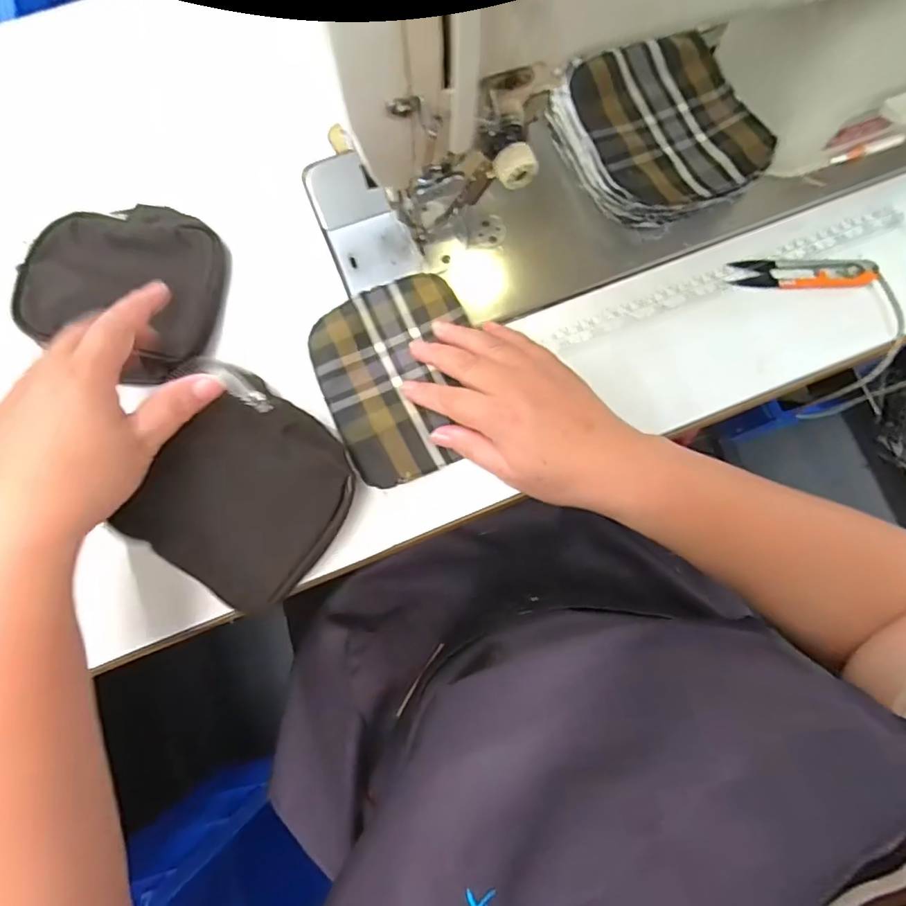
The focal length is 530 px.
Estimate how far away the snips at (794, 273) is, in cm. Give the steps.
Opposite edges: (733, 272), (879, 272)
Physical size ≈ 10.8 cm
Apparent size = 879 − 733 = 146 px
Depth = focal length × physical size / apparent size = 530 × 10.8 / 146 = 39.2 cm
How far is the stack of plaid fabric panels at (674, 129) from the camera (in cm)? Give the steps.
Opposite edges: (604, 50), (708, 206)
Physical size ≈ 14.1 cm
Apparent size = √((708 − 604)² + (206 − 50)²) = 187 px
Depth = focal length × physical size / apparent size = 530 × 14.1 / 187 = 40.0 cm
